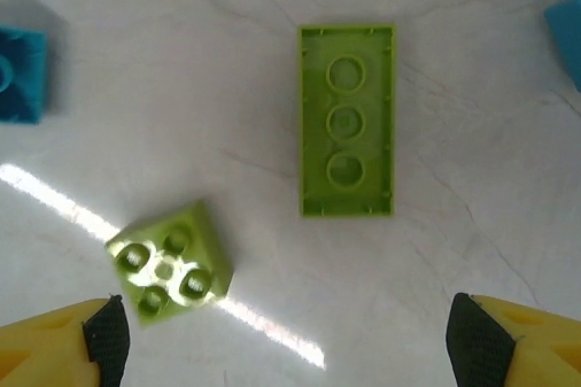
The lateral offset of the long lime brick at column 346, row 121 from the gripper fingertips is 0.02 m right.
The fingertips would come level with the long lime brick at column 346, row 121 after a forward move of 0.07 m.
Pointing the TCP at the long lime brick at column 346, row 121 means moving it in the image up.
